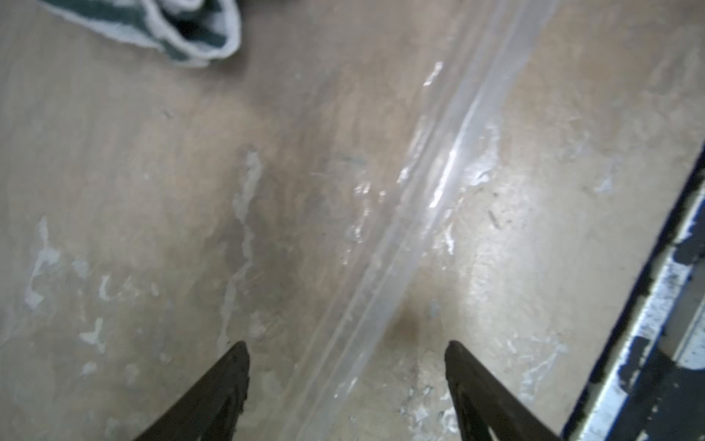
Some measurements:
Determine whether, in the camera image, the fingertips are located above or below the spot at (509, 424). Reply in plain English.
The fingertips appear above the spot at (509, 424) in the camera image.

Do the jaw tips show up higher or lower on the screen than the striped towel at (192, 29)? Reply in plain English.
In the 2D image, the jaw tips appear lower than the striped towel at (192, 29).

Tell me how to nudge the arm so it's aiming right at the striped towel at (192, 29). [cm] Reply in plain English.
The offset is 7.1 cm to the left and 10.8 cm up.

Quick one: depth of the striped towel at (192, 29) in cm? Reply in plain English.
That's 11.0 cm.

